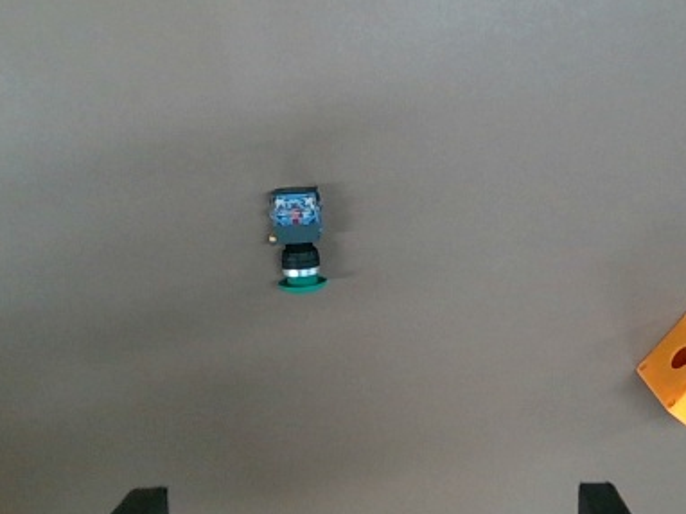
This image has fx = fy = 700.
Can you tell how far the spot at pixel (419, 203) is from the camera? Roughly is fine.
54cm from the camera.
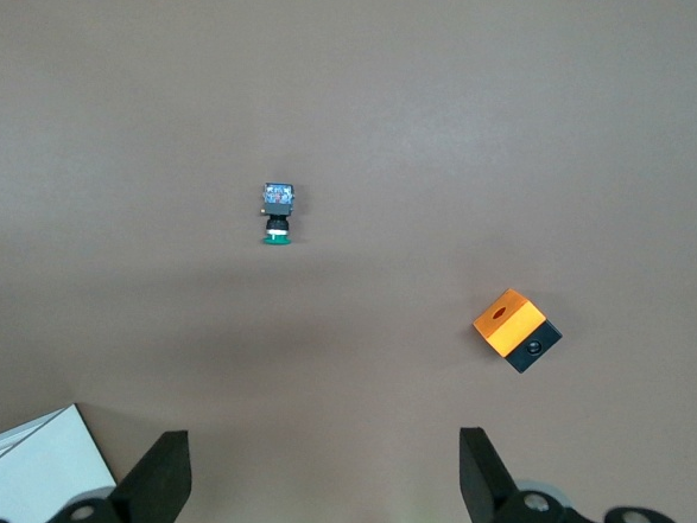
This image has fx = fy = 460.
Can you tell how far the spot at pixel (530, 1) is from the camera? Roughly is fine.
57cm from the camera.
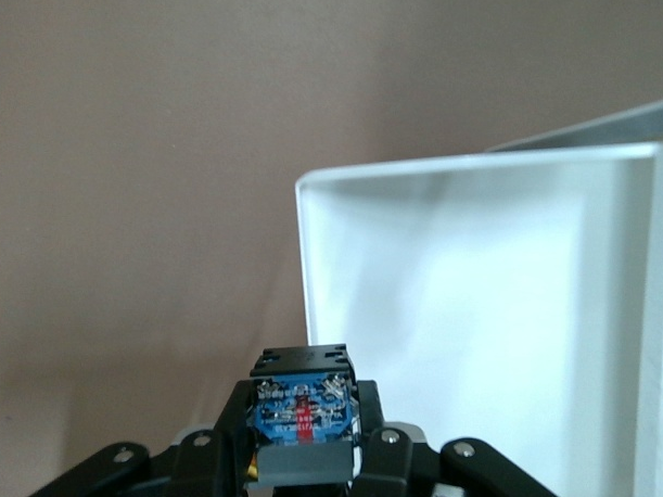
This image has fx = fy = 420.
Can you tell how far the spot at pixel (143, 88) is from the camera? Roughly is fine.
36cm from the camera.
